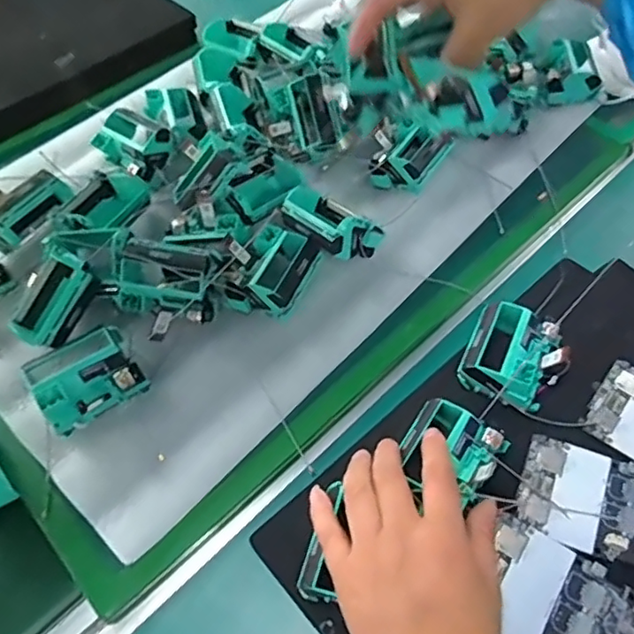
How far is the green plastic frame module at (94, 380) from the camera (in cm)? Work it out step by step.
Edges: (36, 403), (127, 352)
Actual span ≈ 7.7 cm
Span in pixels = √((127 − 36)² + (403 − 352)²) = 104 px
Focal length ≈ 600 px
Depth = focal length × actual span ÷ span in pixels = 600 × 7.7 ÷ 104 = 44.4 cm
